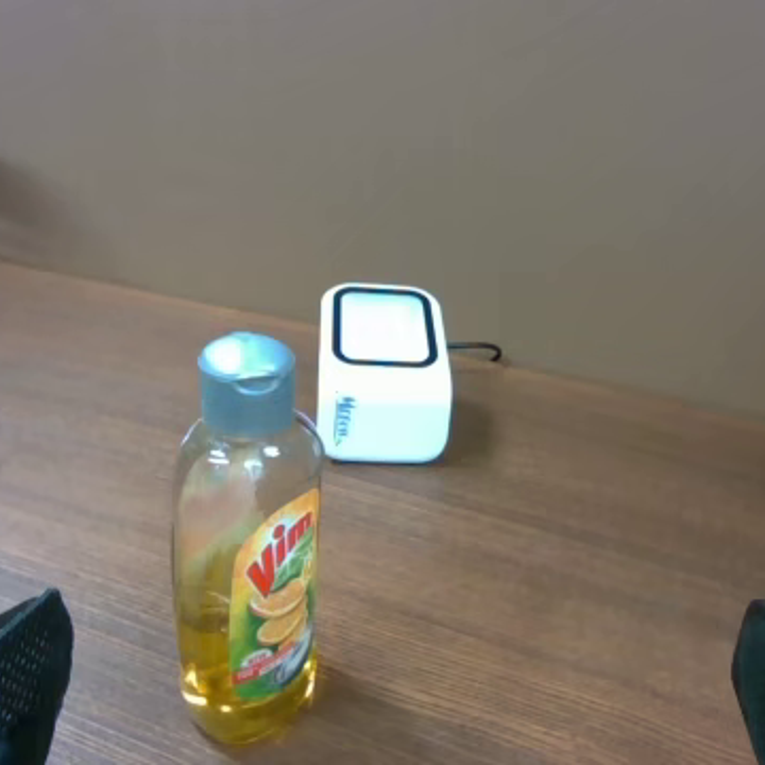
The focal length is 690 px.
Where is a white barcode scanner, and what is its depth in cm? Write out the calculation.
Pixel: (383, 411)
Edge pixels: (319, 370), (448, 375)
Apparent size = sqrt((448 - 319)**2 + (375 - 370)**2) = 129 px
Actual size ~ 8.6 cm
Distance = focal length * actual size / apparent size = 690 * 8.6 / 129 = 46.0 cm
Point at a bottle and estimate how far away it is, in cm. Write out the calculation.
Pixel: (247, 474)
Edge pixels: (173, 535), (315, 540)
Apparent size = sqrt((315 - 173)**2 + (540 - 535)**2) = 142 px
Actual size ~ 5.0 cm
Distance = focal length * actual size / apparent size = 690 * 5.0 / 142 = 24.3 cm
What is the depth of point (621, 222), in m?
0.56
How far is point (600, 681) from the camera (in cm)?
32.1
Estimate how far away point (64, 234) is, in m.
0.74
